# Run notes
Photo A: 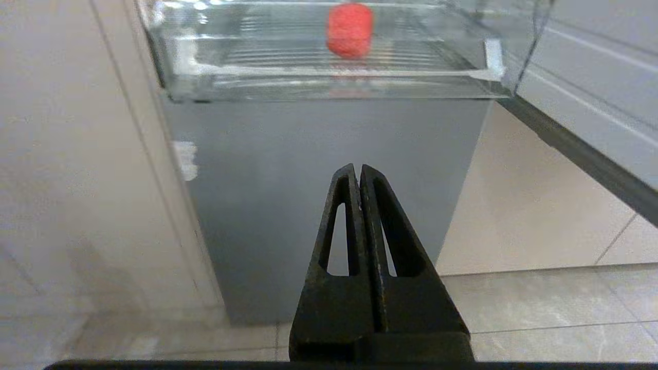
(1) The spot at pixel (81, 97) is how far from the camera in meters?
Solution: Approximately 0.650 meters.
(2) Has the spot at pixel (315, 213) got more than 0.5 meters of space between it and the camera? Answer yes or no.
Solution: Yes.
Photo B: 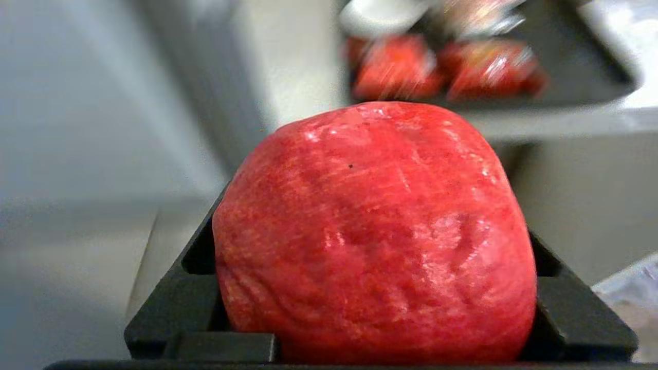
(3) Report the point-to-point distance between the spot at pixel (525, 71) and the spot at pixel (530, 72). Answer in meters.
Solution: Approximately 0.006 meters.
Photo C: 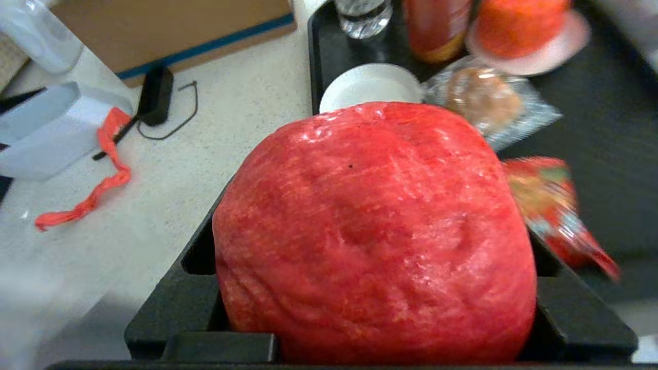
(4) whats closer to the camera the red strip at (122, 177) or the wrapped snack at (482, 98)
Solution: The wrapped snack.
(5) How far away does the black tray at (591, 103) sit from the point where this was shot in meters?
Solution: Approximately 0.297 meters.
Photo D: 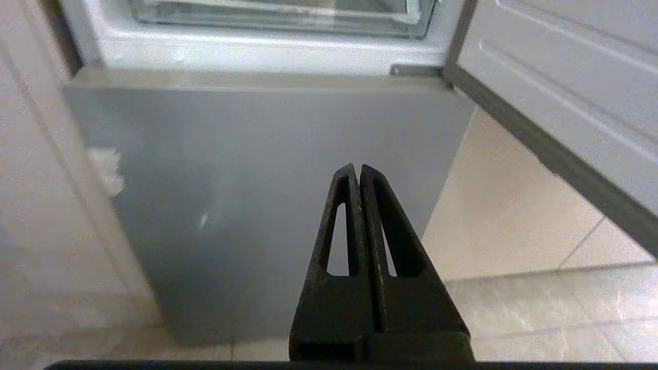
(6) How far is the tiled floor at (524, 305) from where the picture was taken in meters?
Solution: Approximately 1.105 meters.
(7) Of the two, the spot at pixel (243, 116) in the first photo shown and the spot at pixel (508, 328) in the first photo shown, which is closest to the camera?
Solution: The spot at pixel (243, 116) in the first photo shown.
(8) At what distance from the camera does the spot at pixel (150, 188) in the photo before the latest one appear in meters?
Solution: Approximately 0.388 meters.
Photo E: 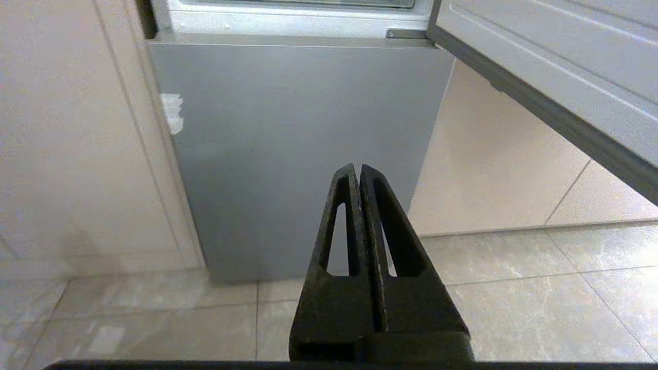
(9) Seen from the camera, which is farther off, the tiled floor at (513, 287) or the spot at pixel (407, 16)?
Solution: The tiled floor at (513, 287).
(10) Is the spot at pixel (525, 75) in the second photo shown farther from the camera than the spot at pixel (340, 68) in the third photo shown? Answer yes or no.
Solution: No.
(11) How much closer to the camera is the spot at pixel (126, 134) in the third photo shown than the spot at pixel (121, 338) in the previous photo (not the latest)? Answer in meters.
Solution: 0.465 meters.
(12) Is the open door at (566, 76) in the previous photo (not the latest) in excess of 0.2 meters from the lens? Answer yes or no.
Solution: Yes.
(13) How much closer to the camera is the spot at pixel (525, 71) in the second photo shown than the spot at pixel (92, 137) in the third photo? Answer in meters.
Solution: 0.088 meters.
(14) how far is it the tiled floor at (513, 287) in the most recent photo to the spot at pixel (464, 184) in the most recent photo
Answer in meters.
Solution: Approximately 0.419 meters.
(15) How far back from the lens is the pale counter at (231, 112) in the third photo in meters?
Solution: Approximately 0.415 meters.
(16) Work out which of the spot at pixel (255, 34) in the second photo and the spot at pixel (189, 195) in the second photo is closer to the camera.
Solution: The spot at pixel (189, 195) in the second photo.
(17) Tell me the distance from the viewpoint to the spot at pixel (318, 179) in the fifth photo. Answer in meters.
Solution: Approximately 0.864 meters.
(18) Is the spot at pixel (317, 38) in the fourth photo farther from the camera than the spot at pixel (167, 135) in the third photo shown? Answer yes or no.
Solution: Yes.
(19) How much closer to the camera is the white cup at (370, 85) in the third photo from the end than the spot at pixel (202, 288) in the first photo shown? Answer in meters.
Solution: 0.664 meters.
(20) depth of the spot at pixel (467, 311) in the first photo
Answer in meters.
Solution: Approximately 1.095 meters.
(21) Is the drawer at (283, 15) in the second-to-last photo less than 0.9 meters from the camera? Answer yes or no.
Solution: Yes.
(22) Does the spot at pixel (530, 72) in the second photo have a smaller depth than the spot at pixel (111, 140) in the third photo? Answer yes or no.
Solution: Yes.
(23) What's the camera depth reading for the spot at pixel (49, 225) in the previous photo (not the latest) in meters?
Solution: Approximately 0.632 meters.
